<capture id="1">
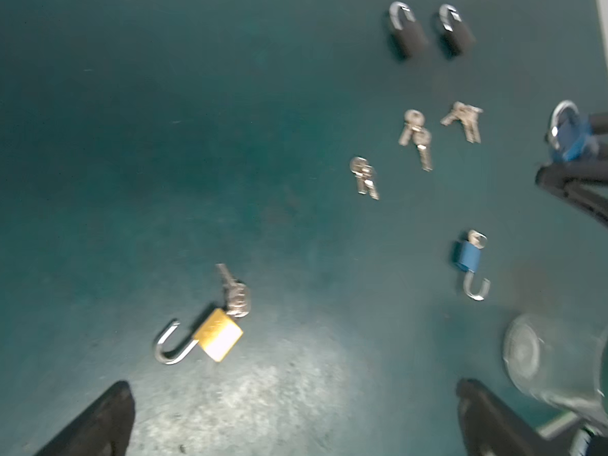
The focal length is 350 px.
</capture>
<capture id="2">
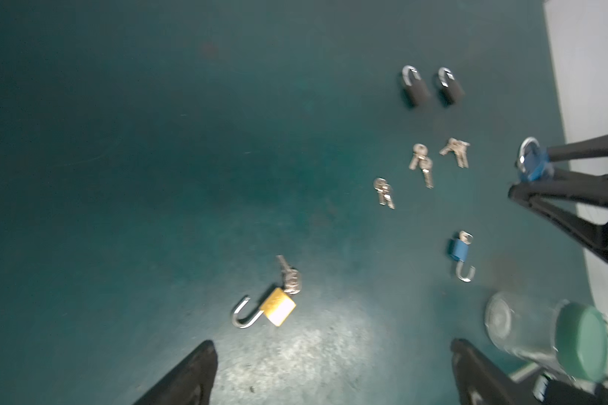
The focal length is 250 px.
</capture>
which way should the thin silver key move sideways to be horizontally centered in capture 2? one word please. left
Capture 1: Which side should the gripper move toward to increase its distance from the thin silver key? left
